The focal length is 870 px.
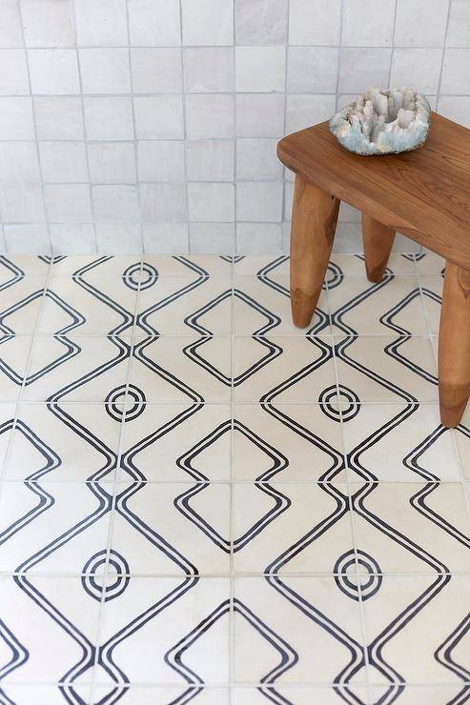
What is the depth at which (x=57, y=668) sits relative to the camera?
134cm

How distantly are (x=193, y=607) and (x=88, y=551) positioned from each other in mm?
213

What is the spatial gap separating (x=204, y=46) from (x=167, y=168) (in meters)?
0.29

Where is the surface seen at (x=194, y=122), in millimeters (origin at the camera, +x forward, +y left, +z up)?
(1913, 91, 508)

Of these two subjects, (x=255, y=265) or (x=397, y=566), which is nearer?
(x=397, y=566)

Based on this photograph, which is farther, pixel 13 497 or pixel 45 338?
pixel 45 338

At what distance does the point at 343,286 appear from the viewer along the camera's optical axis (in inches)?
80.0

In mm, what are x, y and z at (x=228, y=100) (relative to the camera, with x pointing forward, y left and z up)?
(1882, 14, 548)

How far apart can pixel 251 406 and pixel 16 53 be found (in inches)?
35.1

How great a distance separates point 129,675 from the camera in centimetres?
133

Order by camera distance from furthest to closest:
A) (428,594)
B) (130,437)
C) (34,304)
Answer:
1. (34,304)
2. (130,437)
3. (428,594)

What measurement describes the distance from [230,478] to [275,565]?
203 mm

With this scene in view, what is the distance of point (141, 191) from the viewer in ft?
6.63

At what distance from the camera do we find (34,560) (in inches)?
58.0

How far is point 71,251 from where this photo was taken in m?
2.13

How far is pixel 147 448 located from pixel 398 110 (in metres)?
0.80

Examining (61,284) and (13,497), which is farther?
(61,284)

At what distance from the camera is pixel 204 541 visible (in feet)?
4.92

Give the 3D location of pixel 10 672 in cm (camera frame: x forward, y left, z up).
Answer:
(133, 35, -49)

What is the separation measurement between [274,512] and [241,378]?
0.35 meters

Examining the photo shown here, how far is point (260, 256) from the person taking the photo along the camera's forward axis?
2121 mm

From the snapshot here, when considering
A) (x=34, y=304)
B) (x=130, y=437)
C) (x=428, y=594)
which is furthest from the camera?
(x=34, y=304)

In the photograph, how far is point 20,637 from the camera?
4.50 ft
